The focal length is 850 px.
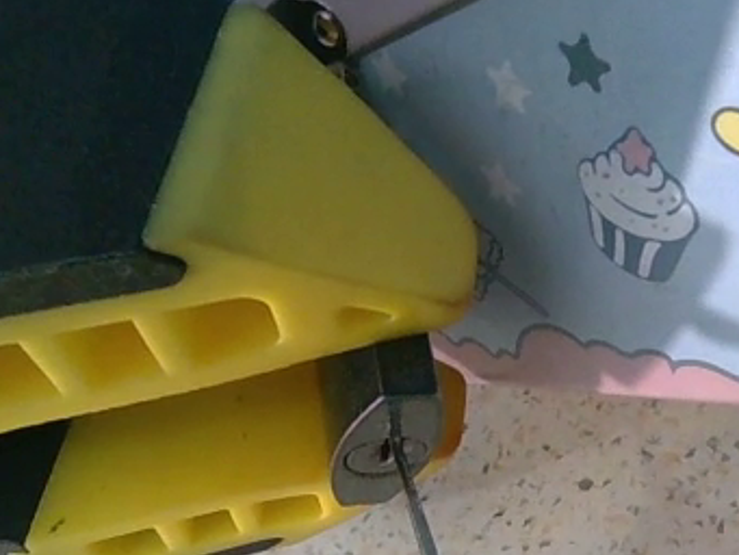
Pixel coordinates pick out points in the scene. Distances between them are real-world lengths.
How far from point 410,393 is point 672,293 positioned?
34mm

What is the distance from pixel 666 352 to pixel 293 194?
51 millimetres

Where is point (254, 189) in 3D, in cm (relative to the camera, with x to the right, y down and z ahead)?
(-1.1, -0.8, 8.7)

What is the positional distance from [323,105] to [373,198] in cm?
1.2

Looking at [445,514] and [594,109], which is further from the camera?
[445,514]

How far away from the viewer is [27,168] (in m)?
0.084

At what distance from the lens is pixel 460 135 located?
0.378ft

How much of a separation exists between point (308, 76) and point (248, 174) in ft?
0.057

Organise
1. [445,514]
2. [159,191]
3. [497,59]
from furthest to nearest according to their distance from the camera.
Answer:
[445,514] → [497,59] → [159,191]

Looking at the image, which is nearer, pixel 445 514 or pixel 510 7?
pixel 510 7

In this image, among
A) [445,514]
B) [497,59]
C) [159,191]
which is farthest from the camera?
[445,514]

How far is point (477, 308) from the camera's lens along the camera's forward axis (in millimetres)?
126

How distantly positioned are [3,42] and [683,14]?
7.0cm

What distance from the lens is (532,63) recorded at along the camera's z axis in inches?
3.99

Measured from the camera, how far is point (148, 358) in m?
0.095

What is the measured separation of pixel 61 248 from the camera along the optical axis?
79mm

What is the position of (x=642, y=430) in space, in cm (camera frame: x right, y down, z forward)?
(6.2, 3.4, 18.4)

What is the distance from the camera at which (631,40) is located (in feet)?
0.296

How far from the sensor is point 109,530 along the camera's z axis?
0.394 feet

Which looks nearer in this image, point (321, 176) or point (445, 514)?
point (321, 176)

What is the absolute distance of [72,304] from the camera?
3.27 inches

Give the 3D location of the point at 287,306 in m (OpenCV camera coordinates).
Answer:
(-0.008, 0.003, 0.091)

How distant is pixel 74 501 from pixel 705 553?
0.113m
